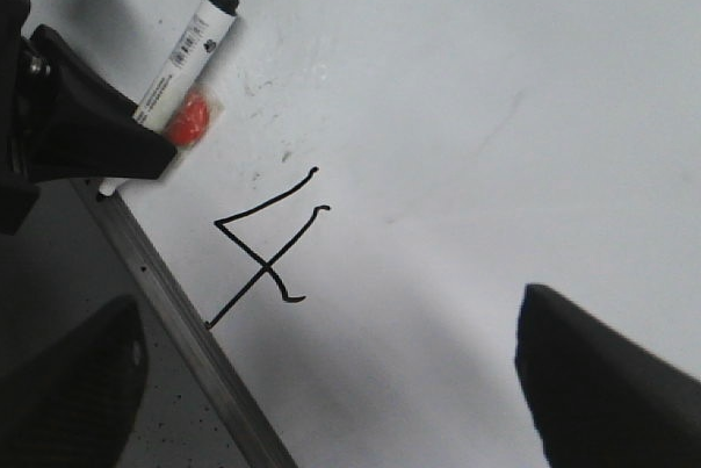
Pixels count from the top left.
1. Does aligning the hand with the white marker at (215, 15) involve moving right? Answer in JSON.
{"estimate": false}
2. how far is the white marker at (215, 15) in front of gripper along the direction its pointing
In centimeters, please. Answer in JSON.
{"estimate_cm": 16.7}
